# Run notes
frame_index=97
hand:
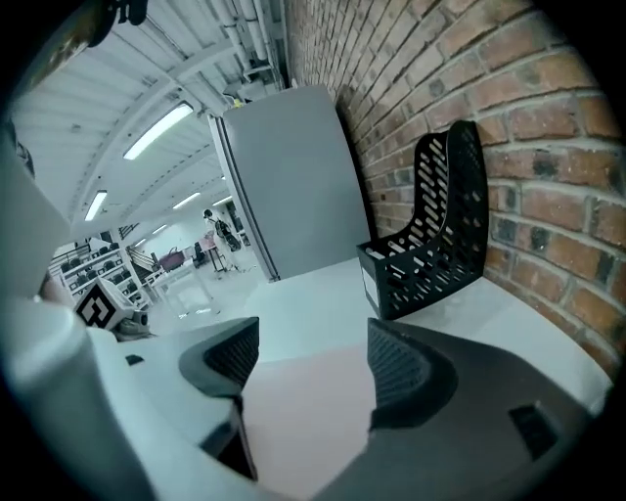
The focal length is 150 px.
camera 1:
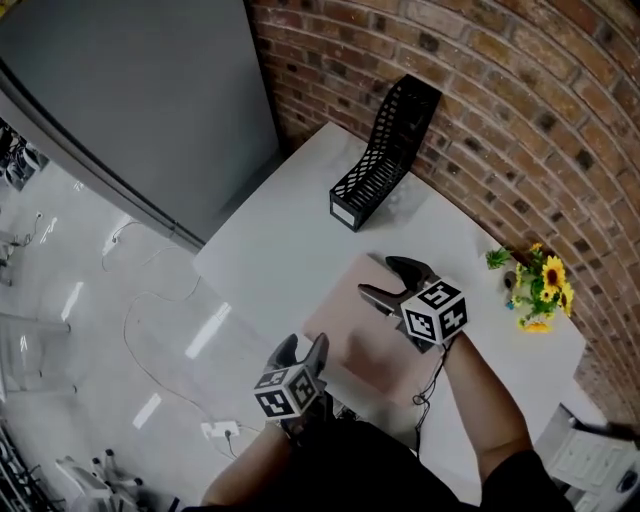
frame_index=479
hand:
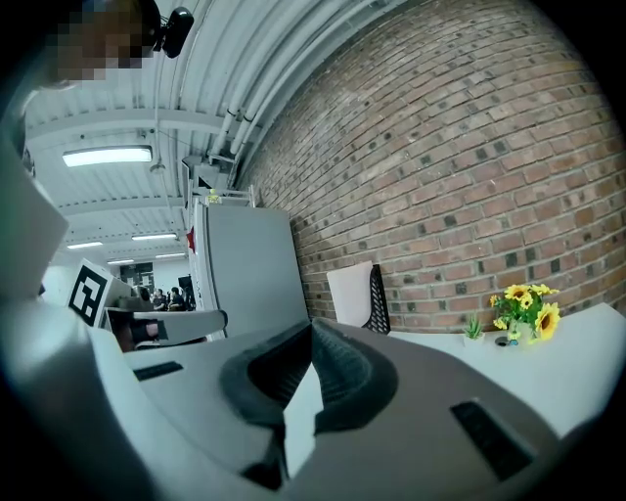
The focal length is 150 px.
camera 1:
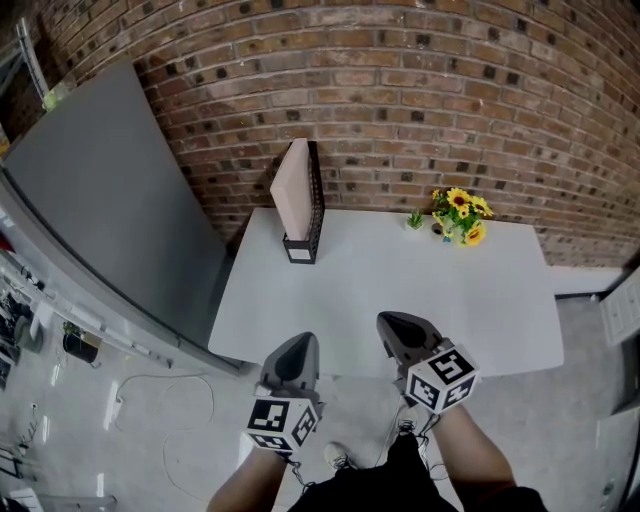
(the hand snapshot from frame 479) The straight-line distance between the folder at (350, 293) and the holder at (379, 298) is 16 cm.
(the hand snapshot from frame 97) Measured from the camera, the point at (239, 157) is 53 cm away.
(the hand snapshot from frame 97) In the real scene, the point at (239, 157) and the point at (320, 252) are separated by 56 cm, point to point.
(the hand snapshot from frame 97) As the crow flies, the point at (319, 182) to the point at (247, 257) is 388 cm.
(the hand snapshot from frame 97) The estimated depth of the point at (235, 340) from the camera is 6 cm.
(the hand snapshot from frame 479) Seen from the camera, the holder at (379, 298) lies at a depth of 55 cm.
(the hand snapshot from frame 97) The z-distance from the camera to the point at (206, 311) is 214 cm.
